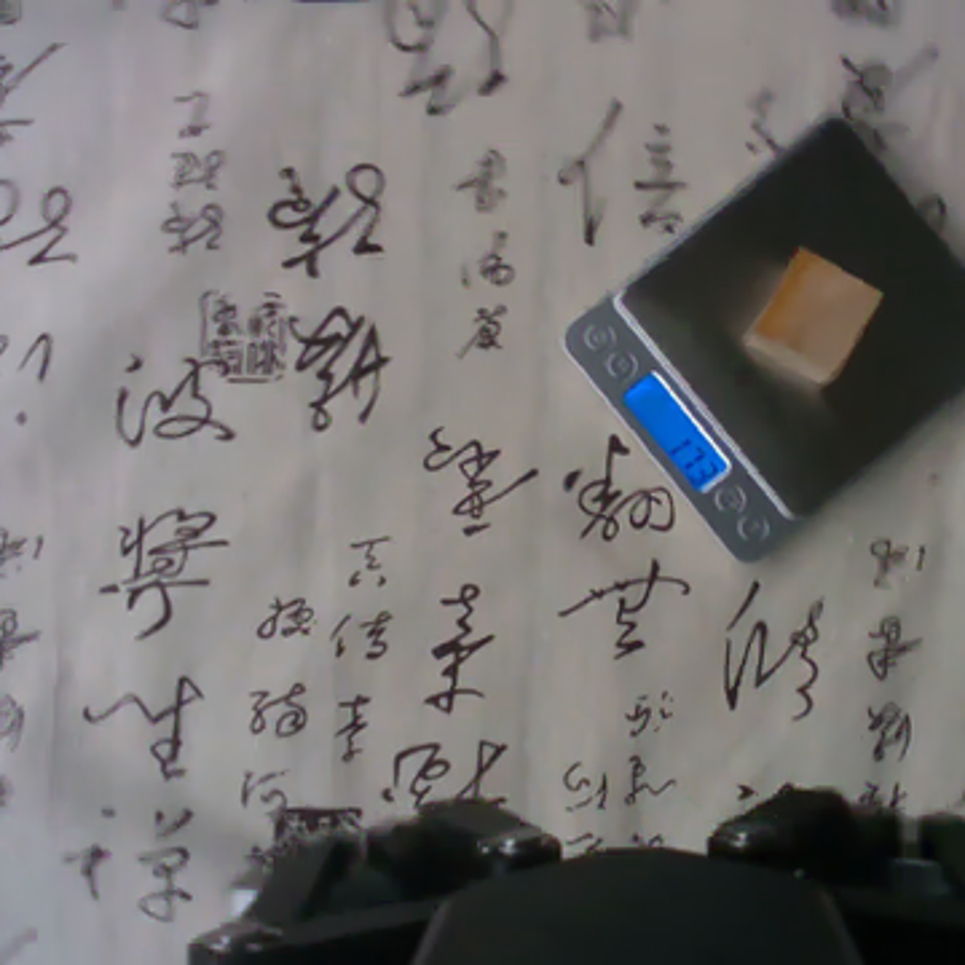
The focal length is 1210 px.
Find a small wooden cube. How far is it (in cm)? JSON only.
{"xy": [805, 331], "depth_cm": 38.6}
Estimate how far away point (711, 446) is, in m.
0.42
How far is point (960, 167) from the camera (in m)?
0.43
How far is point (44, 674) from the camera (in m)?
0.42
